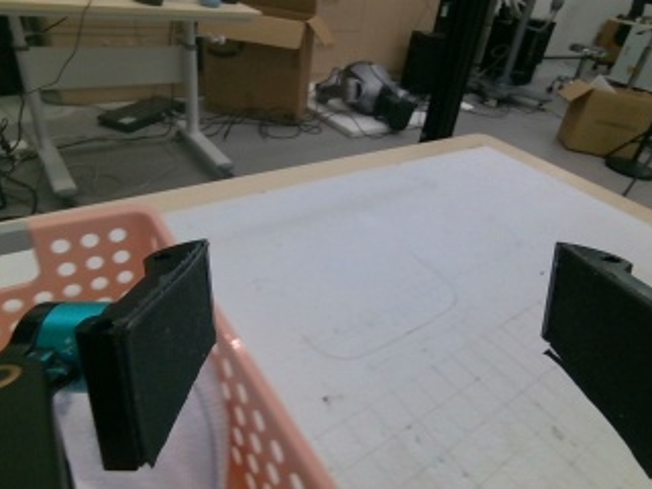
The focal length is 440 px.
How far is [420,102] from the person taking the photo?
2803 millimetres

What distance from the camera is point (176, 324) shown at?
80 millimetres

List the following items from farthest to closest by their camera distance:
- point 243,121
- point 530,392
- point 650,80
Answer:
point 650,80, point 243,121, point 530,392

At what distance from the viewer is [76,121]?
2.097 m

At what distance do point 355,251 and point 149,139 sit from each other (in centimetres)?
189.9

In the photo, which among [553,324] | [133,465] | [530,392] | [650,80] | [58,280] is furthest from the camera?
[650,80]

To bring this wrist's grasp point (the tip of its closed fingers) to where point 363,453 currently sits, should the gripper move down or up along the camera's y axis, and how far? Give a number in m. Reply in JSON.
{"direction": "down", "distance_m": 0.109}

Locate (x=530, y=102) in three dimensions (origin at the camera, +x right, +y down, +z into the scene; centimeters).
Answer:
(160.9, -111.2, 342.0)

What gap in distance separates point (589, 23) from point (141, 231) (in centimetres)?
477.2

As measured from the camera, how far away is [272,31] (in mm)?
2078

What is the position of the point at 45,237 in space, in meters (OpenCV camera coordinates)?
(-0.154, -0.004, 0.246)

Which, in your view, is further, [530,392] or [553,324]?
[530,392]

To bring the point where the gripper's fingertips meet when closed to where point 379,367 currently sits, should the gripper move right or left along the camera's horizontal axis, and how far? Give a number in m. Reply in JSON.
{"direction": "right", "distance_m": 0.024}

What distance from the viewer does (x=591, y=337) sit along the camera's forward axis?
8.2 centimetres

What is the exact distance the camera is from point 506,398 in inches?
11.39

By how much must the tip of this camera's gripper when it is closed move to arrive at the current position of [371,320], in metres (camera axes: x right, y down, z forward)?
(0.022, 0.050, 0.221)

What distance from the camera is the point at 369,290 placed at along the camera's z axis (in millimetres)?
364

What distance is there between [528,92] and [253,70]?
2.357 metres

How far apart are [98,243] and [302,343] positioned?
144mm

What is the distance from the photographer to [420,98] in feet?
9.508

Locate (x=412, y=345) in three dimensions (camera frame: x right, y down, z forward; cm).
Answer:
(6.3, 7.3, 31.9)

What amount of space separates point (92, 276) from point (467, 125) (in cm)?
287.2

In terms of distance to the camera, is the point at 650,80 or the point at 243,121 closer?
the point at 243,121

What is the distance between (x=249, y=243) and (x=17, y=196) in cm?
150.9

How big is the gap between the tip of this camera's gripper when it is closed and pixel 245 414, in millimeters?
115

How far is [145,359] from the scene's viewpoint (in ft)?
0.227

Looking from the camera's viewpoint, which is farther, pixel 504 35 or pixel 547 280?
pixel 504 35
